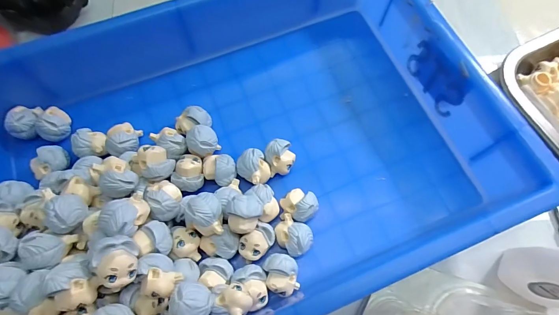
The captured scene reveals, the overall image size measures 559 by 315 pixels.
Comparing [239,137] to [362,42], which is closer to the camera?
[239,137]

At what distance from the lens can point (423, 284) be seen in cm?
21.7

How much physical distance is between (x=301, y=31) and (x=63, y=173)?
0.239 meters

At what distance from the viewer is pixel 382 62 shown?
0.293 metres

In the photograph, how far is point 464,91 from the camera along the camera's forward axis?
230 mm

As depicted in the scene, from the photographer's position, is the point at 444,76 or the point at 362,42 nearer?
the point at 444,76

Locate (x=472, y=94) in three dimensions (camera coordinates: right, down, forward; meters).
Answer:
(0.139, -0.046, 0.224)

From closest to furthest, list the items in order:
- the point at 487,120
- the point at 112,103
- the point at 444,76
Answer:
the point at 487,120, the point at 444,76, the point at 112,103

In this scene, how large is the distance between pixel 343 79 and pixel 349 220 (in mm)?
130

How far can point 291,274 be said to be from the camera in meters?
0.210

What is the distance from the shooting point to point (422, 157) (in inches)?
10.16

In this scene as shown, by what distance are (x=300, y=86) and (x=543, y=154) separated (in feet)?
0.599

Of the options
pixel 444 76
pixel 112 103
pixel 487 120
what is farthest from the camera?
pixel 112 103

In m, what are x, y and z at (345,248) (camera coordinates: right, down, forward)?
(0.050, 0.069, 0.235)

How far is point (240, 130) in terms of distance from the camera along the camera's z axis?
268 millimetres

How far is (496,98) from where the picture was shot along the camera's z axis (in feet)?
0.694

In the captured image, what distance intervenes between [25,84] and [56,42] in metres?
0.045

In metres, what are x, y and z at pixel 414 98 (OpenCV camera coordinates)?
(0.121, -0.053, 0.278)

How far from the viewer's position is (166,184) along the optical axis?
221 mm

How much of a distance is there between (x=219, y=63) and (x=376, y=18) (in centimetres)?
15.5

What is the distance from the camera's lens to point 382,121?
27.2cm

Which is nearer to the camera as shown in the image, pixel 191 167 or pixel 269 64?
pixel 191 167

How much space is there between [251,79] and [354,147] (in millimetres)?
112
